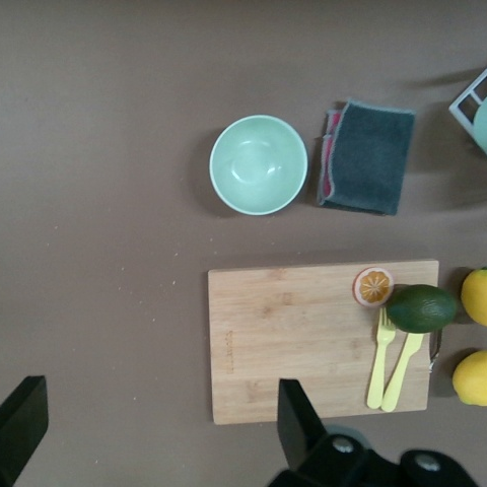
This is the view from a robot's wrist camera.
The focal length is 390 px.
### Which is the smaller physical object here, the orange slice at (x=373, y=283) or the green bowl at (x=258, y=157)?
the orange slice

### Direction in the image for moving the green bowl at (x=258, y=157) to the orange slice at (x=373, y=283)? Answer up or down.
down

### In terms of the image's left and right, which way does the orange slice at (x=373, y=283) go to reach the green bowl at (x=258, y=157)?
left

